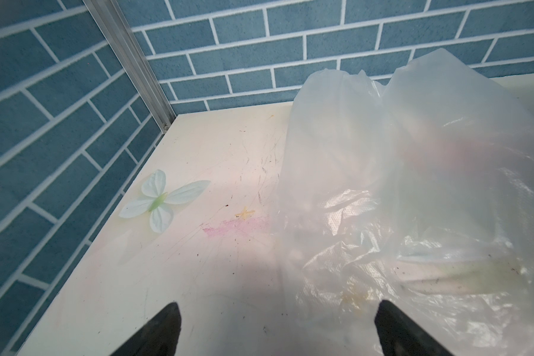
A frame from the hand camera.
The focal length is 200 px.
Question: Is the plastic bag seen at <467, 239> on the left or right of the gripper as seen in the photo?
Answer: right

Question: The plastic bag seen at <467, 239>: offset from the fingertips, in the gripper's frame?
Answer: right: 16.5 centimeters, down: 2.5 centimeters and forward: 7.4 centimeters

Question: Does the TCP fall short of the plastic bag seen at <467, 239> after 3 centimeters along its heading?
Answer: yep

